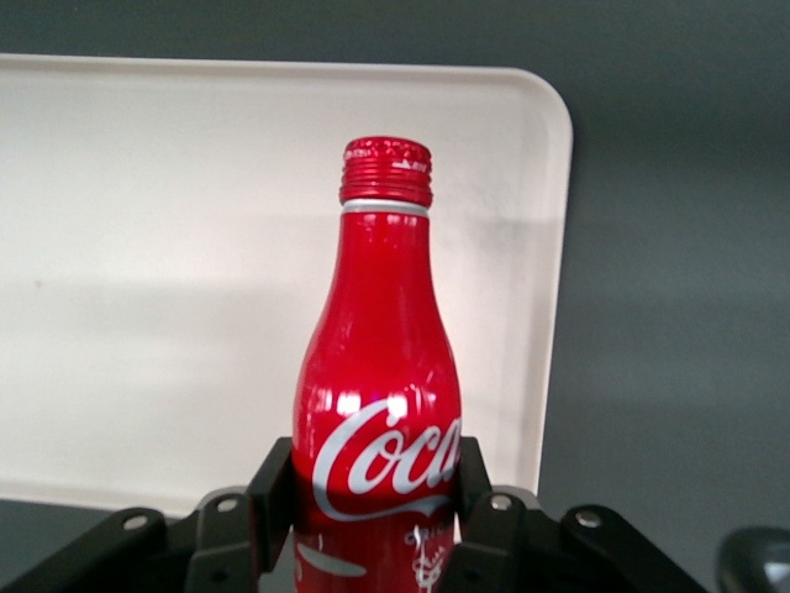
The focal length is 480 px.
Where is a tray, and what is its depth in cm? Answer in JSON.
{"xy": [170, 209], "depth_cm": 27.4}
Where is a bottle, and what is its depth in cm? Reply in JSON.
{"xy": [377, 404], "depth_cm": 11.6}
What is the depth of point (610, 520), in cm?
9.7
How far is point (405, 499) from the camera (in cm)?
11.9
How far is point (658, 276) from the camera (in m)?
0.260
